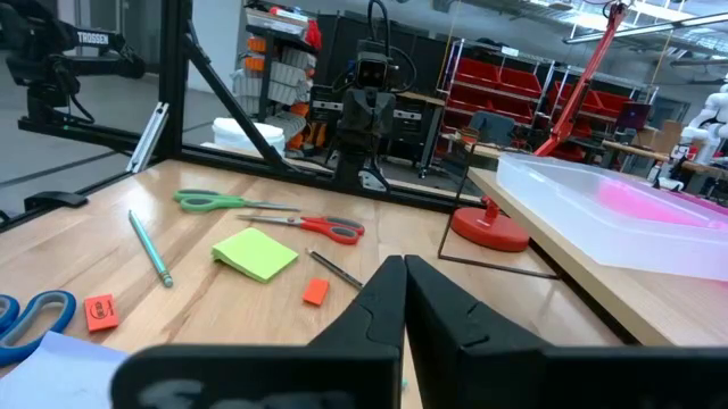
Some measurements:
Does the orange eraser at <102, 318> lie left or right of the jaws?
Answer:
left
Along the tool's pointing axis, how far past the tip is the teal pen? In inches, please.
Answer:
about 8.9 in
From the wrist camera view, how far is the blue-handled scissors at <14, 325> from the fingertips? In inches, please.
Answer:
about 12.9 in
What is the projected distance from the fingertips to the orange eraser at <102, 318> along the approach direction? In inches, please.
Answer:
about 6.1 in
Looking at the gripper, is the teal pen off to its left or its right?
Answer:
left
